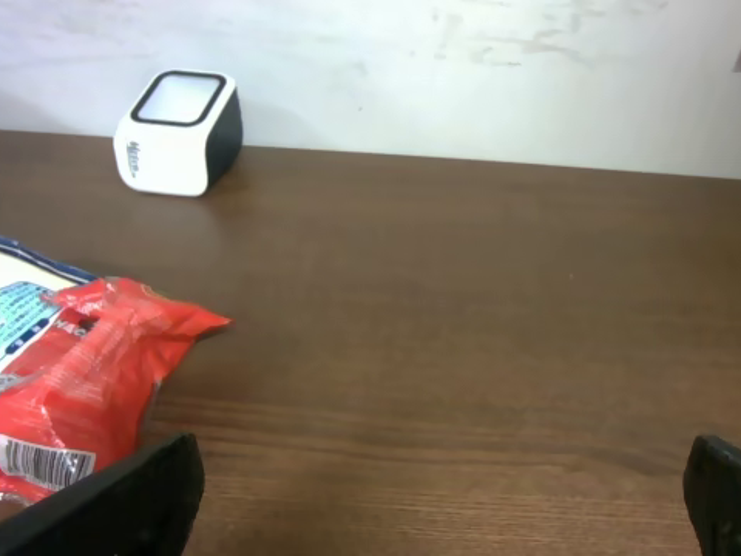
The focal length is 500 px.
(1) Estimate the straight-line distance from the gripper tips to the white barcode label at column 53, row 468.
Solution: From the end effector fingertips to the white barcode label at column 53, row 468 it is 225 mm.
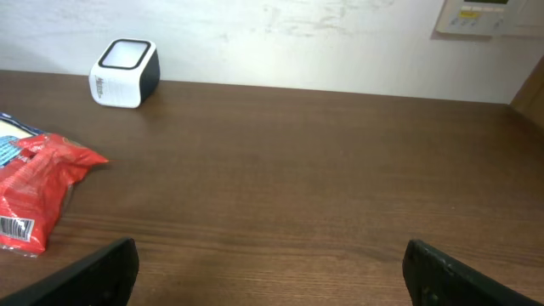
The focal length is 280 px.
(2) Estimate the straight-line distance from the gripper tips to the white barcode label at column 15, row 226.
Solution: From the end effector fingertips to the white barcode label at column 15, row 226 it is 280 mm.
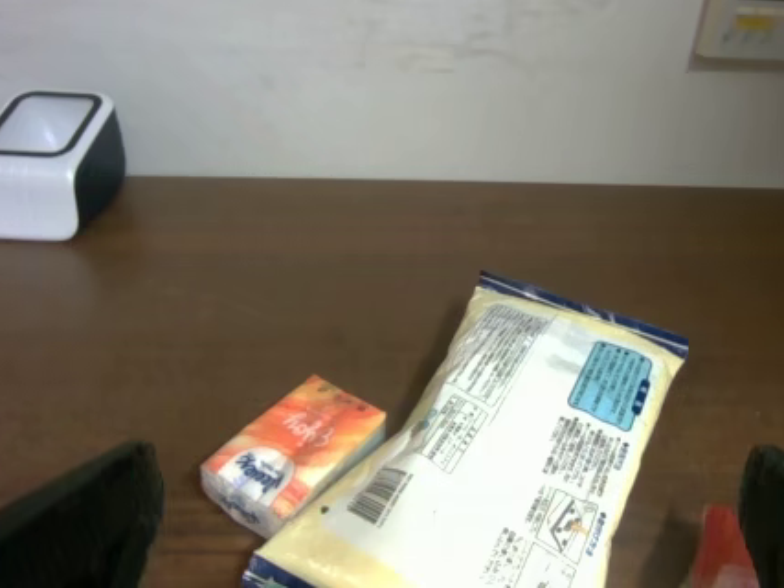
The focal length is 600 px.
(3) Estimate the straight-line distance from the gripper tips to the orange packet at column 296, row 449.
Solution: From the end effector fingertips to the orange packet at column 296, row 449 it is 202 mm.
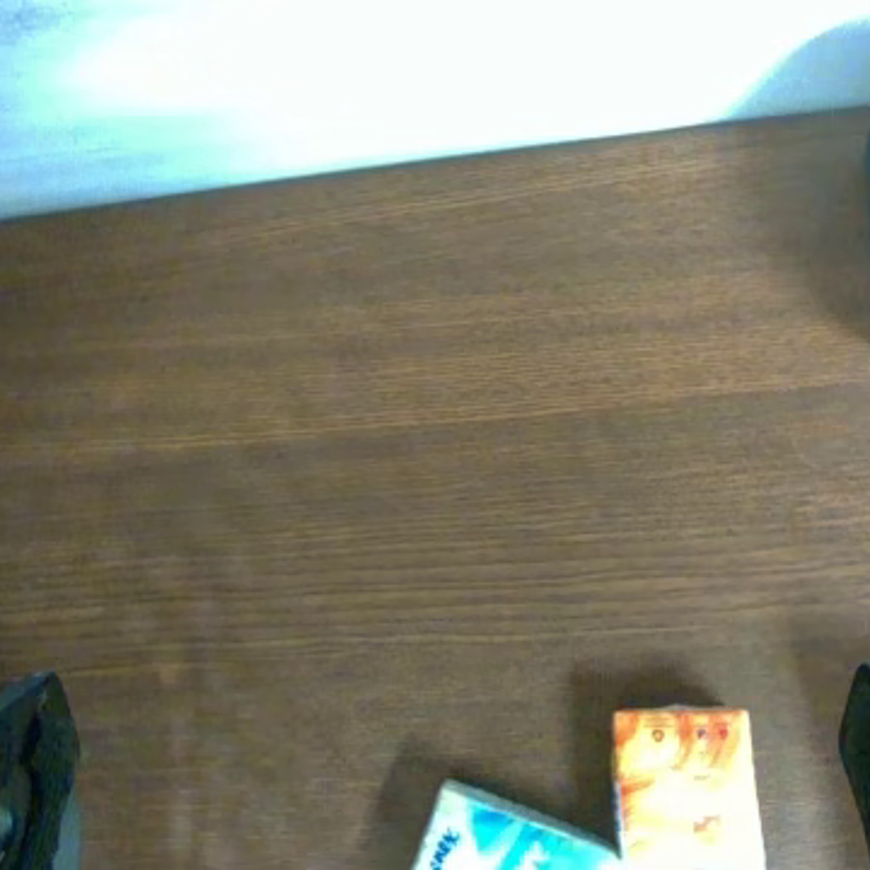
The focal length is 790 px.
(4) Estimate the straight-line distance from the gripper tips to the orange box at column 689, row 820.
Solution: From the end effector fingertips to the orange box at column 689, row 820 it is 249 mm.
